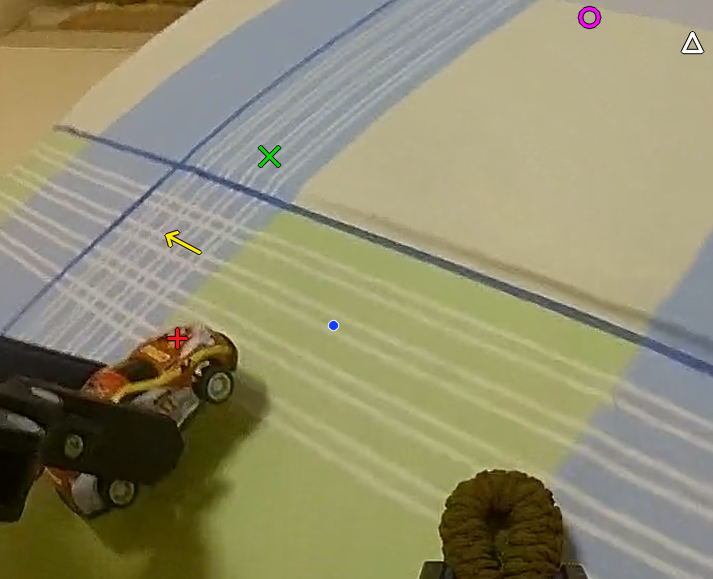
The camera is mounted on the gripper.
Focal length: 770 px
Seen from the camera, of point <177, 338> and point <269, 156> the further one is point <269, 156>.
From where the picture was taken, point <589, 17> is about 33.2cm away.
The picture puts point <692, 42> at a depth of 30.0cm.
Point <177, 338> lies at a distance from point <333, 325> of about 5.1cm.
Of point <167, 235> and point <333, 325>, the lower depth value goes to point <333, 325>.
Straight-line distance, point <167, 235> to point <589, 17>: 20.9cm.
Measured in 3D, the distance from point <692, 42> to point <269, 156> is 18.6cm.
